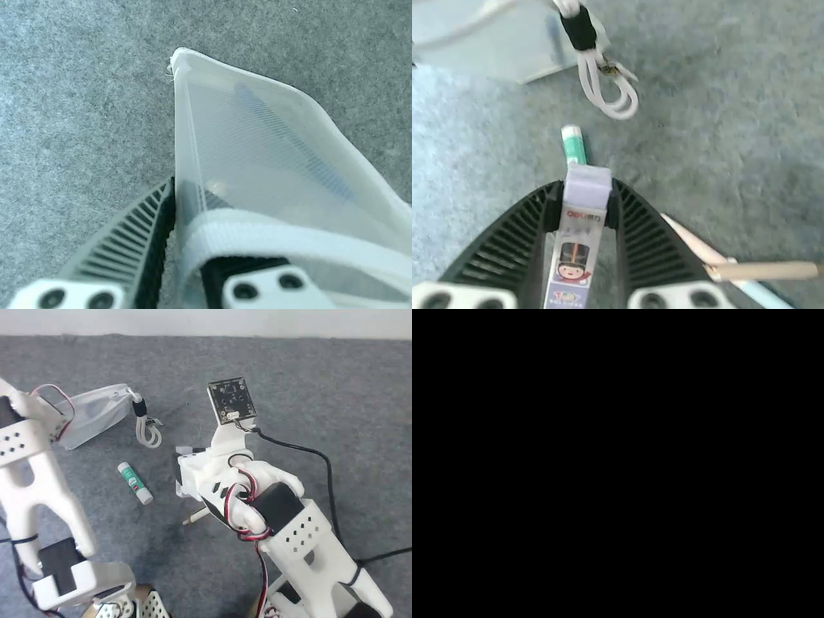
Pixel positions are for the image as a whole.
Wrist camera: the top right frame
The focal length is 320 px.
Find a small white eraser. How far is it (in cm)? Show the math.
Location: (578, 231)
Edges: (555, 234), (600, 242)
Size in pixels = sqrt((600 - 555)^2 + (242 - 234)^2) = 46 px
Real size: about 1.8 cm
Depth = focal length * real size / size in pixels = 320 * 1.8 / 46 = 12.5 cm
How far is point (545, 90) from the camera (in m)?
0.378
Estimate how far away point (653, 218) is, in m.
0.108
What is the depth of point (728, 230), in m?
0.263
